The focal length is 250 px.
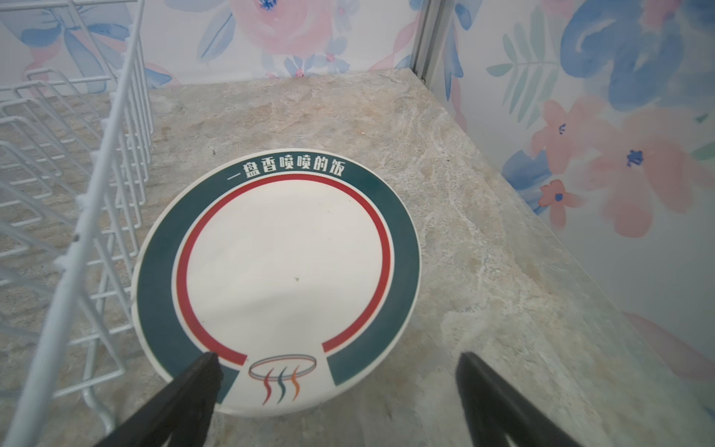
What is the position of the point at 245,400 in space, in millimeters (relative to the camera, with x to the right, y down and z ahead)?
(-43, 77, 116)

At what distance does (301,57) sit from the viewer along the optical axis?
416 mm

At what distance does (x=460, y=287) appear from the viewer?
0.20 meters

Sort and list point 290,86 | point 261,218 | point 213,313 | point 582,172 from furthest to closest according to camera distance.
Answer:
point 290,86 > point 582,172 > point 261,218 > point 213,313

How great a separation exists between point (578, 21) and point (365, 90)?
23.3 centimetres

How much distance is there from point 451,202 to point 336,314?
16.6 cm

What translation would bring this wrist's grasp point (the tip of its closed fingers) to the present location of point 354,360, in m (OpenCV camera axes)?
(0.009, 0.016, 0.035)

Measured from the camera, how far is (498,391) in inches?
2.82

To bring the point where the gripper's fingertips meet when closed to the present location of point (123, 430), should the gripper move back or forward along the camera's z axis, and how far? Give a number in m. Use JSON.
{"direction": "back", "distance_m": 0.034}

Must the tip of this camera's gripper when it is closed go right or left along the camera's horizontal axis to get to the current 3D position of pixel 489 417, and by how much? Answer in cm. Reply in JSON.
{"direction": "right", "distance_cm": 4.8}

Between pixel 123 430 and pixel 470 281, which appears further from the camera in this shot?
pixel 470 281

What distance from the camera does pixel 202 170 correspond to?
266 mm

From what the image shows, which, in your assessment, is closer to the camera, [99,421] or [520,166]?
[99,421]

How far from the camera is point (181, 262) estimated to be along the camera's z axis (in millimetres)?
166

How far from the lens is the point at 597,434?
147mm

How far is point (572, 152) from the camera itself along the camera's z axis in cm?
25.5

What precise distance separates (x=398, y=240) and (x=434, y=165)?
143 millimetres

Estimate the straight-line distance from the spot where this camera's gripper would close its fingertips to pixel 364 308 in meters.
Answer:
0.06

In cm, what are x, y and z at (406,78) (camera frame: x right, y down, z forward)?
(11.0, -22.1, 40.5)

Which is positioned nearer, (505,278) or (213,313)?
(213,313)

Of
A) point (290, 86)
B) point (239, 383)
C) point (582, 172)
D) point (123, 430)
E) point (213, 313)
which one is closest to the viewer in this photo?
point (123, 430)

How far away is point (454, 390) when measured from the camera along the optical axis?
0.513ft

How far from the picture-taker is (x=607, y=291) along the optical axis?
0.793 feet

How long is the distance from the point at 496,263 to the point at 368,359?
14.8 centimetres

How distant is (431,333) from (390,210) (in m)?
0.09

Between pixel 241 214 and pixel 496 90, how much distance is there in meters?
0.35

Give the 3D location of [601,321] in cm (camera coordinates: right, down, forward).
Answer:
(19.5, 6.8, 18.5)
